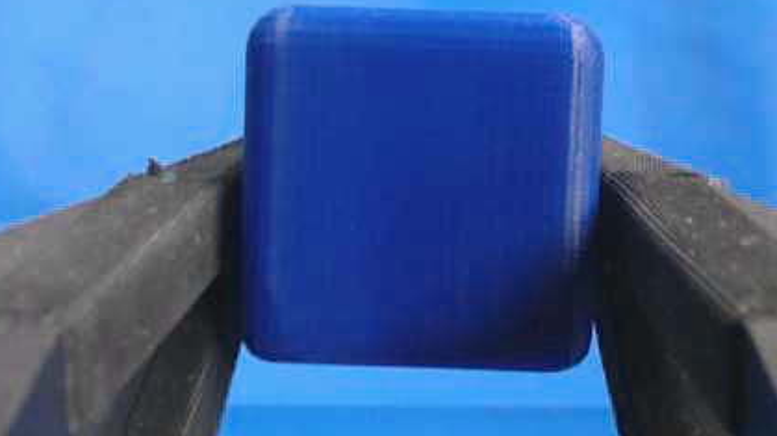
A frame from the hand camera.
**Question:** Ignore everything else; how wide is the blue block? In cm, please.
**Answer:** 4.2 centimetres

**Question:** How far is the blue block from me, looking through this camera? In cm, please.
**Answer:** 13.7 centimetres

